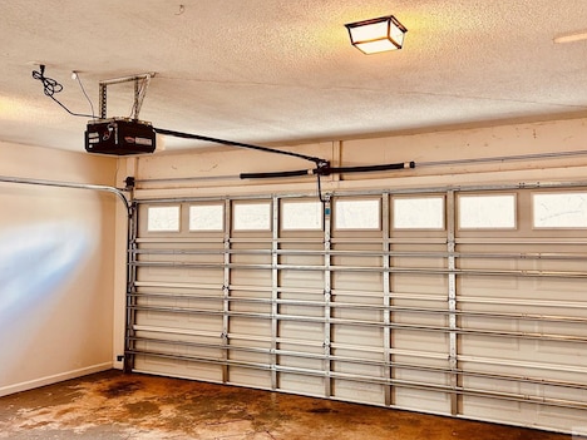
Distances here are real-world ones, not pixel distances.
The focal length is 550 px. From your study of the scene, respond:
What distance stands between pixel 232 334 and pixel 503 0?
496cm

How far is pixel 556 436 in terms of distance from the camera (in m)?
4.75

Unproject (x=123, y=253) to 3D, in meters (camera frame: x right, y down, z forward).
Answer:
(-2.25, 0.44, 7.36)

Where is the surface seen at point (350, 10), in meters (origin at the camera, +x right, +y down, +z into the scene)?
(0.27, -0.98, 2.53)

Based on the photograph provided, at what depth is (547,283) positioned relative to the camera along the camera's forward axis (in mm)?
4909

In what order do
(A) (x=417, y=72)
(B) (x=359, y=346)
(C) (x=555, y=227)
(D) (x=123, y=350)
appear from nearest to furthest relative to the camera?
(A) (x=417, y=72) < (C) (x=555, y=227) < (B) (x=359, y=346) < (D) (x=123, y=350)

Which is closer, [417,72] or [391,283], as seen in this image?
[417,72]

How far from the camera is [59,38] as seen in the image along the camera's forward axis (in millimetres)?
2921

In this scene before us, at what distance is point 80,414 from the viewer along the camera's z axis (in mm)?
5407

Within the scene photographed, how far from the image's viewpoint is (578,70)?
136 inches

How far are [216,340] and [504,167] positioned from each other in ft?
12.4

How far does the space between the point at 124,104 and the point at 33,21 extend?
1.63 meters

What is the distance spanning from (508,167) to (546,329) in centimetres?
149

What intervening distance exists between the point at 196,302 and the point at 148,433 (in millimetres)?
2080

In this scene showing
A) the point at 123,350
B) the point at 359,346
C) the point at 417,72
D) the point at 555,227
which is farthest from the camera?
the point at 123,350

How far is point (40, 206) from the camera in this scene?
21.3 ft

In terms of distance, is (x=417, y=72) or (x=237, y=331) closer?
(x=417, y=72)

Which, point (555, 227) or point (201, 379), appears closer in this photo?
point (555, 227)

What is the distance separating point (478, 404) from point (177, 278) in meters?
3.74

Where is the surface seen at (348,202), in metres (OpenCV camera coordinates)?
(0.59, -0.19, 5.93)

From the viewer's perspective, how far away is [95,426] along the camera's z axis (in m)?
5.04

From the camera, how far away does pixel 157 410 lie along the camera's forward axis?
5.53 meters

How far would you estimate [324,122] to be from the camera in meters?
5.06
